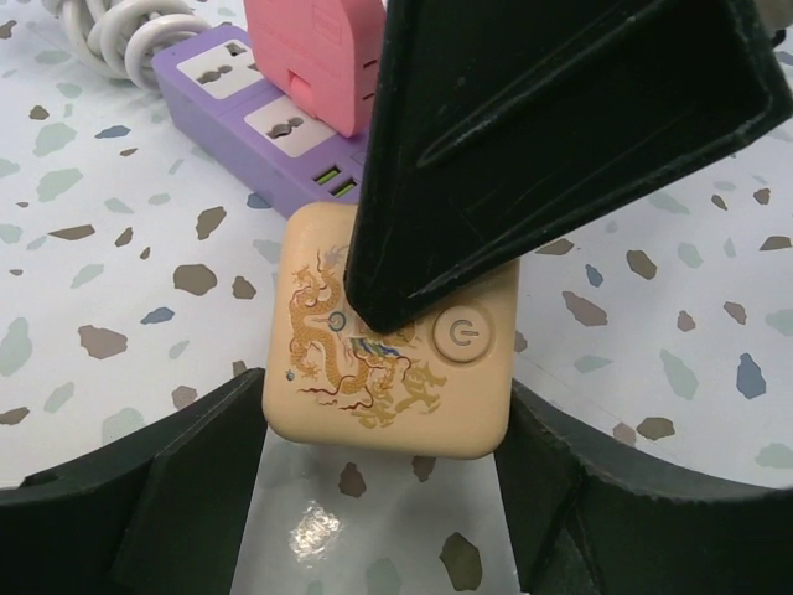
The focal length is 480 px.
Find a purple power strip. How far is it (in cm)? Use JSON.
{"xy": [281, 154], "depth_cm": 19.3}
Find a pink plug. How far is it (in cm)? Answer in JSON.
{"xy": [317, 48], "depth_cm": 17.2}
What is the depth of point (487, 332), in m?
0.105
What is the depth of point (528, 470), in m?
0.103
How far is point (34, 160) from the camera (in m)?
0.227
